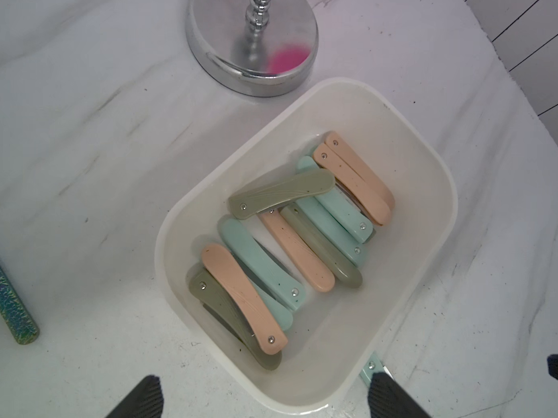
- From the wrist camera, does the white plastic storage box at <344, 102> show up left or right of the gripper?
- right
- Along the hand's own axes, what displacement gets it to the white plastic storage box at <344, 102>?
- 3.4 inches right, 2.9 inches up, 8.7 inches forward
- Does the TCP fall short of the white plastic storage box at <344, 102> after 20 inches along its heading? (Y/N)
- N
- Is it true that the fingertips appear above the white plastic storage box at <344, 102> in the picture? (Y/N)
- N
